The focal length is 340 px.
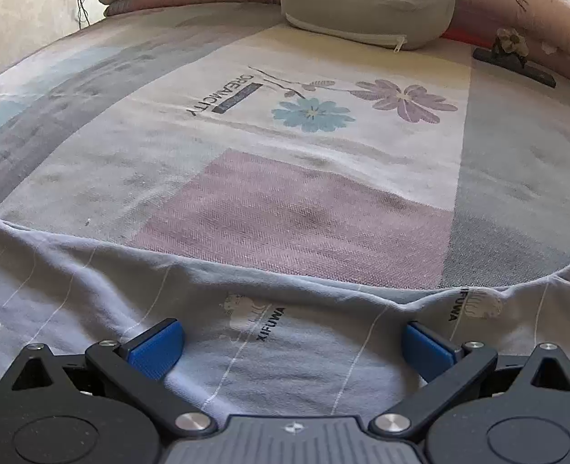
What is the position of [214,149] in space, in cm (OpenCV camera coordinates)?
(-5.5, -6.4, 25.5)

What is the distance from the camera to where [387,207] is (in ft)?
0.676

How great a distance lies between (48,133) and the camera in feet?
0.997

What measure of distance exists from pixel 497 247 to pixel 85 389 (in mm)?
216

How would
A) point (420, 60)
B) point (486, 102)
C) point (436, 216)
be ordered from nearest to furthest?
point (436, 216)
point (486, 102)
point (420, 60)

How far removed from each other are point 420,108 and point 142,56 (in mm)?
432

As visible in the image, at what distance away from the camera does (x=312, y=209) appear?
8.06 inches

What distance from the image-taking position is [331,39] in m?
0.469

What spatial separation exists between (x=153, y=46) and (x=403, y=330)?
0.596m

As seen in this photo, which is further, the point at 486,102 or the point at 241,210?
the point at 486,102

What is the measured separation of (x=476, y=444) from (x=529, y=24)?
775 mm

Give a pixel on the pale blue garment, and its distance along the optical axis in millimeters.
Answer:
(306, 343), 137 millimeters

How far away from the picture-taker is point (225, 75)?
366 millimetres

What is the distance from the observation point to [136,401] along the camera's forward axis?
0.060m

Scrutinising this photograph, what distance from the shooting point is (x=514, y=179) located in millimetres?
227

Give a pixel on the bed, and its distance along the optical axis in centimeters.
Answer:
(306, 206), 20.7 centimeters

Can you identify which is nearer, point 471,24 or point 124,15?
point 471,24

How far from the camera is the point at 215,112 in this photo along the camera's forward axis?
0.979ft

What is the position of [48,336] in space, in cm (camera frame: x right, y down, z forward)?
(-12.6, 5.4, 14.1)
